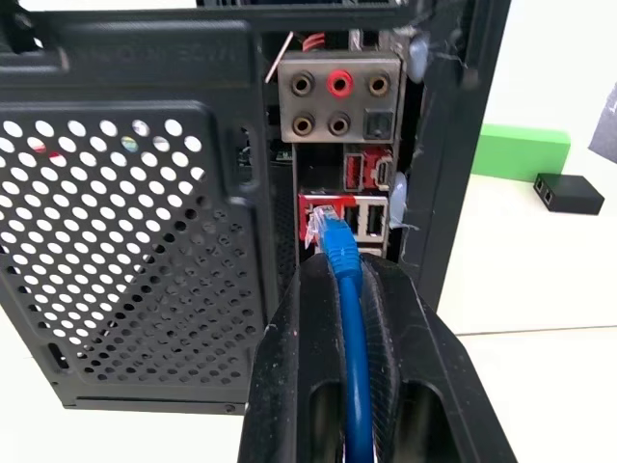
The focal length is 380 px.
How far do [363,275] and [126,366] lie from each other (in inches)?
6.40

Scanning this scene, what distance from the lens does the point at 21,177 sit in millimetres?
133

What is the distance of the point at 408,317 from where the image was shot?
6.8 cm

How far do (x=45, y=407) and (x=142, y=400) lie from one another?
0.063 metres

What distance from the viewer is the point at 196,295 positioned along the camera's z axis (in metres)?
0.165

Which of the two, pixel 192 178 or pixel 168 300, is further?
pixel 168 300

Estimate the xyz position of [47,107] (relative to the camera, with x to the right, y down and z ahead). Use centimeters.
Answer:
(-8.1, -4.0, 11.8)

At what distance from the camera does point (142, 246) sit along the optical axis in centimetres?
15.0

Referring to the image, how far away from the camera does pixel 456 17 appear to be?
4.00 inches

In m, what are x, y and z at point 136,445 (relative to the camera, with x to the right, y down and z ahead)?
(-0.088, 0.112, 0.197)

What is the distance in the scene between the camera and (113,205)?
0.139m

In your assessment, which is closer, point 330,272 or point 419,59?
point 330,272

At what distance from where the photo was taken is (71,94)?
115 millimetres

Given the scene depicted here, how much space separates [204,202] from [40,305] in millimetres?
99

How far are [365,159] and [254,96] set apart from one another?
45mm

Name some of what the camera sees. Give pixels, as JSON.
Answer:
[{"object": "cable", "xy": [352, 329]}]

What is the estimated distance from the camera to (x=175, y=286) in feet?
0.534

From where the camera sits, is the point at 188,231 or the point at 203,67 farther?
the point at 188,231
